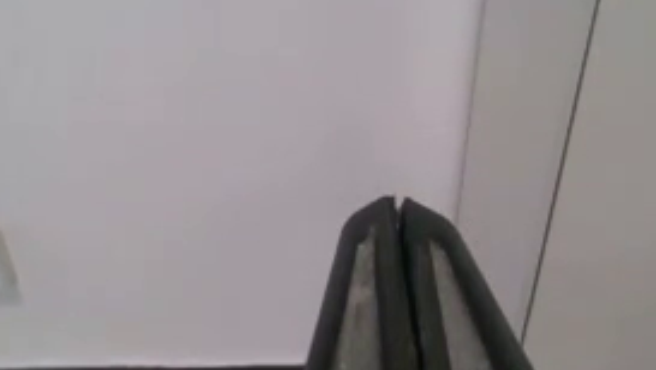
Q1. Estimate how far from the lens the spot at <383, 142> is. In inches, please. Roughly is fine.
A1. 30 inches.

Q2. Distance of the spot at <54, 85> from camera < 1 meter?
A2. Yes.

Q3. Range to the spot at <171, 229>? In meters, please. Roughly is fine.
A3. 0.82 meters.

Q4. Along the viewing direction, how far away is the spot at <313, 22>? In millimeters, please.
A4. 709 millimeters.

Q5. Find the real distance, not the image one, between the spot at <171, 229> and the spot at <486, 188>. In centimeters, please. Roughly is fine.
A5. 33 centimeters.

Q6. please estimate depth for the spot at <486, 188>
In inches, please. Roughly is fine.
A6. 27 inches.

